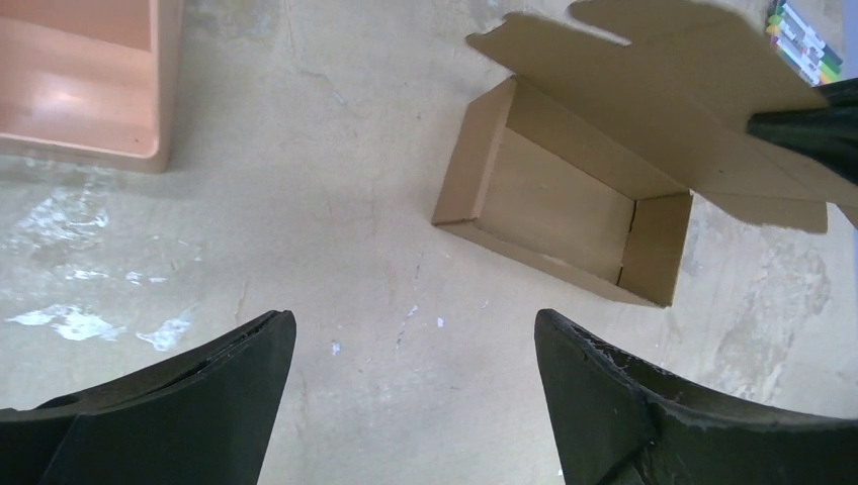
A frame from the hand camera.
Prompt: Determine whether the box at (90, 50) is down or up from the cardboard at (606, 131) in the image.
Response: Up.

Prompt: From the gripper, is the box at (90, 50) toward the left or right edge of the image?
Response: Left.

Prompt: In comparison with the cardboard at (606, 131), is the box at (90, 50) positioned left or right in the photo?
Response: Left.

